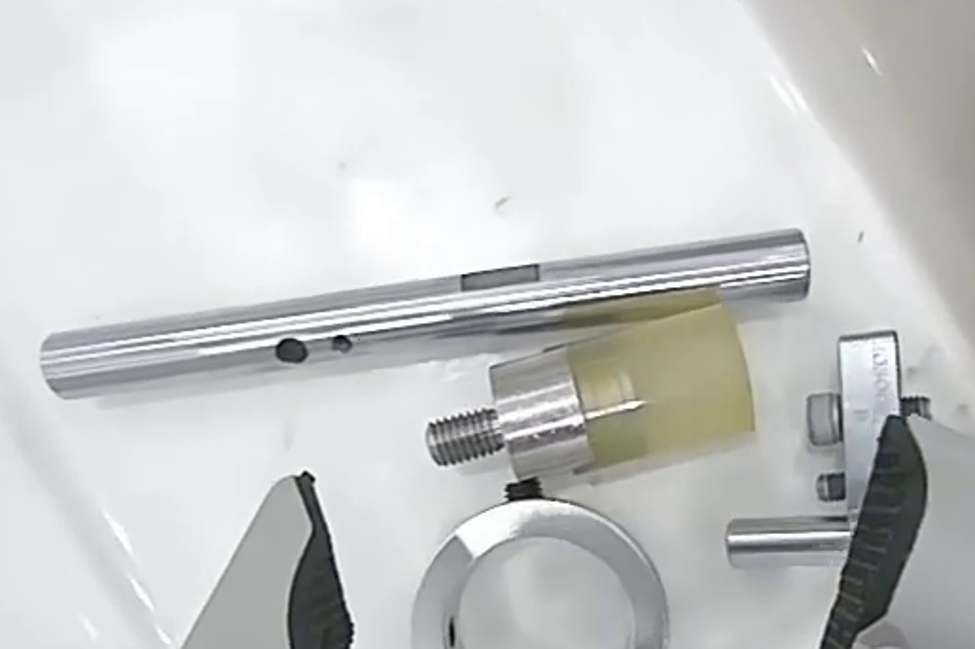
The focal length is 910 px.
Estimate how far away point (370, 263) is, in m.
0.195
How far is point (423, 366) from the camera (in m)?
0.194
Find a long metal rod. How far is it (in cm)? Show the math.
Pixel: (428, 315)
Endpoints: (42, 373), (808, 261)
Span in the image = √((808 − 42)² + (373 − 261)²) = 774 px
Physical span ≈ 16.2 cm
Depth = focal length × physical span / span in the image = 910 × 16.2 / 774 = 19.0 cm
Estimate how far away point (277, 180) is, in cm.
19.5
